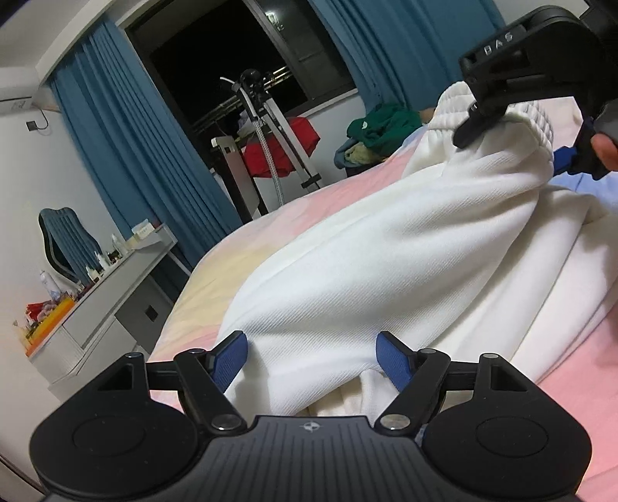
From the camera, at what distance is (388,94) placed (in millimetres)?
1493

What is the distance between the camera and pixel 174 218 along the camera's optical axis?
1904 millimetres

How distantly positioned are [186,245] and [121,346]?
105.8 cm

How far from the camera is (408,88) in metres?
1.462

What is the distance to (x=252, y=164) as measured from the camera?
1.433 m

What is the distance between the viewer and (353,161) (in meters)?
1.513

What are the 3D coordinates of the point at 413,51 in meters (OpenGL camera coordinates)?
(0.629, 1.358, -1.331)

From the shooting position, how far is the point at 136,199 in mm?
1863

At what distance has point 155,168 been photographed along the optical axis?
1.788 meters

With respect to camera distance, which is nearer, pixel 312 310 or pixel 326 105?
pixel 312 310

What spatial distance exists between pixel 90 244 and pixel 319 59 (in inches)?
82.27

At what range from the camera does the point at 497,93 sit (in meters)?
0.128

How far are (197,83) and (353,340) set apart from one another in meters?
2.411

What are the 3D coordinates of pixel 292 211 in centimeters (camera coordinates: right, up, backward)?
(-4.7, 12.1, -61.4)

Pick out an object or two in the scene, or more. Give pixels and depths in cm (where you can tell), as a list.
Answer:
- grey desk [97,294]: 106.9 cm
- white knit garment [386,270]
- blue chair [66,239]

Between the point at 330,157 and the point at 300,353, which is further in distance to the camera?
the point at 330,157

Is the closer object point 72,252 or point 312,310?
point 312,310

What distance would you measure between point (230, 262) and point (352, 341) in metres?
0.452
